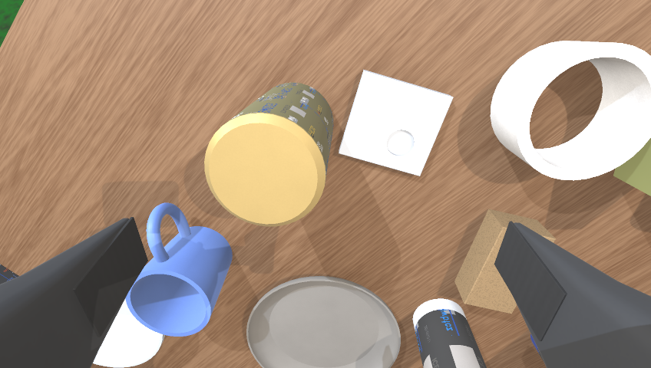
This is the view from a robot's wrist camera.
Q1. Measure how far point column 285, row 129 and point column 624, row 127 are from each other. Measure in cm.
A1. 24.6 cm

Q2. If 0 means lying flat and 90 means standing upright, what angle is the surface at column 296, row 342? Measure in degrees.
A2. 0°

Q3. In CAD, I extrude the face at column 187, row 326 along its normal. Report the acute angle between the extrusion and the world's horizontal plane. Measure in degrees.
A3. 3°

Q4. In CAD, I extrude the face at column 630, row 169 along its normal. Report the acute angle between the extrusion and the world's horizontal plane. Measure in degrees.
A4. 0°

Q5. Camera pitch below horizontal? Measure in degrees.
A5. 66°

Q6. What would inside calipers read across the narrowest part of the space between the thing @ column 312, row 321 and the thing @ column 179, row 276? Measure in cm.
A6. 4.2 cm

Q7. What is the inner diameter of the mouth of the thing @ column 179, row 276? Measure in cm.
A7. 6.3 cm

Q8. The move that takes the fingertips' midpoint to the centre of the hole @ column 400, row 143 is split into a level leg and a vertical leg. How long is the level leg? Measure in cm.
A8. 5.8 cm

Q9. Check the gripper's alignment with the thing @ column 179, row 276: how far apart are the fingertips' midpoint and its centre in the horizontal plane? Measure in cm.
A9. 20.3 cm

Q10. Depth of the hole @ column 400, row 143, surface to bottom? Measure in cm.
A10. 0.4 cm

